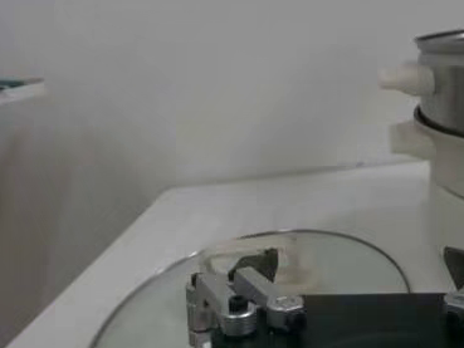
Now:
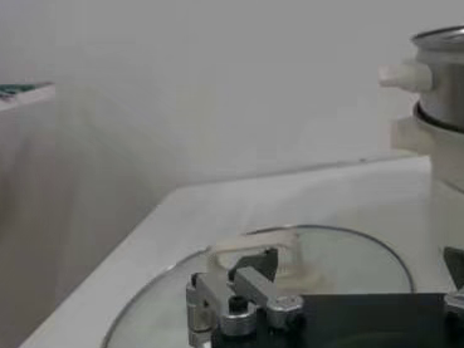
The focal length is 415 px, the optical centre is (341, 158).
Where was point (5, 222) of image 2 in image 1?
out of view
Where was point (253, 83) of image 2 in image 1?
[249, 84]
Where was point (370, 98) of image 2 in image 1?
[368, 101]
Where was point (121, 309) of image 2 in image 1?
[108, 314]
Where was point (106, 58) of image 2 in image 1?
[99, 55]
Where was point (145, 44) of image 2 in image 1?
[139, 42]
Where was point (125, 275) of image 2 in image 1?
[113, 279]
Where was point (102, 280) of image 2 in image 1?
[90, 284]
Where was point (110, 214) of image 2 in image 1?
[99, 214]
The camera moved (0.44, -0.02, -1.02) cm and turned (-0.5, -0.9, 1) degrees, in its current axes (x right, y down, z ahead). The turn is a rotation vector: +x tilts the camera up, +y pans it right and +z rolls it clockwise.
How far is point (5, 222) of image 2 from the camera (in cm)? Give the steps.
In image 1: out of view, so can't triangulate
Estimated depth: about 77.6 cm
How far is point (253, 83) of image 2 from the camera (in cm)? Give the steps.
In image 1: (249, 84)
Lens distortion: small
With the camera's turn undone = (249, 84) rotated by (0.5, 0.9, -1) degrees = (254, 82)
Disparity in x = 254 - 253 = 1 px, too small to triangulate
Estimated depth: about 69.0 cm
